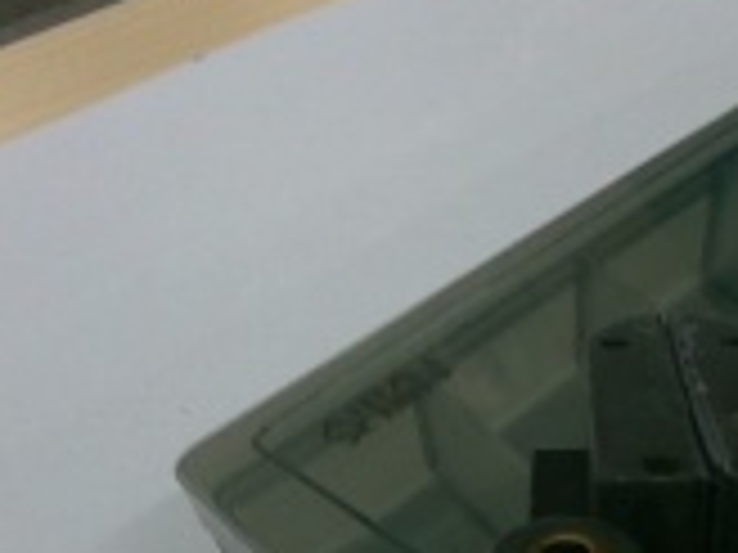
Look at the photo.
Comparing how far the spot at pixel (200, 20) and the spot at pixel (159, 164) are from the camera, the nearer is the spot at pixel (159, 164).
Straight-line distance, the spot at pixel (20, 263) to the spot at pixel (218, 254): 57 millimetres.
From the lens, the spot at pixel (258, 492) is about 197 millimetres away.
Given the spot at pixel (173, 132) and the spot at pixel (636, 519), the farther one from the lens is the spot at pixel (173, 132).
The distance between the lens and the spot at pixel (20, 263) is 316 millimetres.
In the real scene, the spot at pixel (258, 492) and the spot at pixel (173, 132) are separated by 184 millimetres, point to point.
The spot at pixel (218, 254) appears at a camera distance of 306 millimetres.
